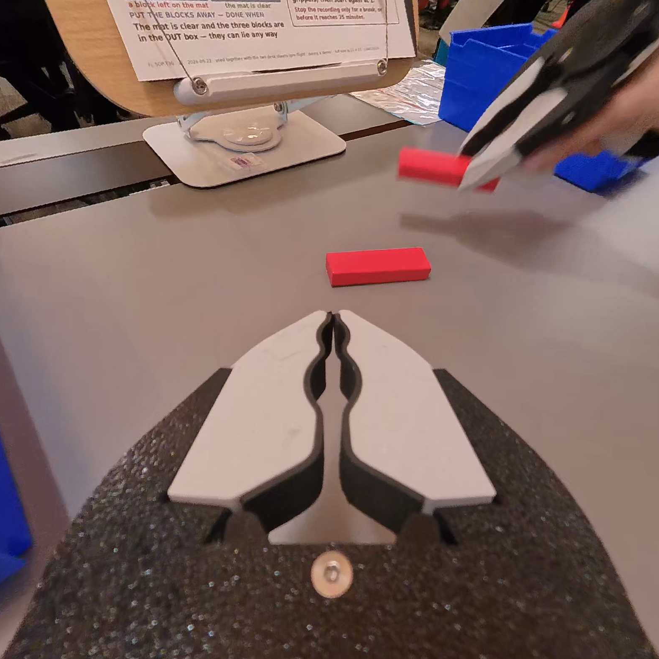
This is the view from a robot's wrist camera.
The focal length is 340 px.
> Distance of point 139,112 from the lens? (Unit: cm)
Roughly 28cm from the viewpoint.
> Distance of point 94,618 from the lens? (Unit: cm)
Roughly 4cm from the viewpoint.
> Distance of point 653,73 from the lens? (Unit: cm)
Roughly 23cm from the viewpoint.
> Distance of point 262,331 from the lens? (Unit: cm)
Roughly 26cm from the viewpoint.
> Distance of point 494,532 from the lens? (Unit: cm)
Roughly 6cm from the viewpoint.
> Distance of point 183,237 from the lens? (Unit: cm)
Roughly 33cm from the viewpoint.
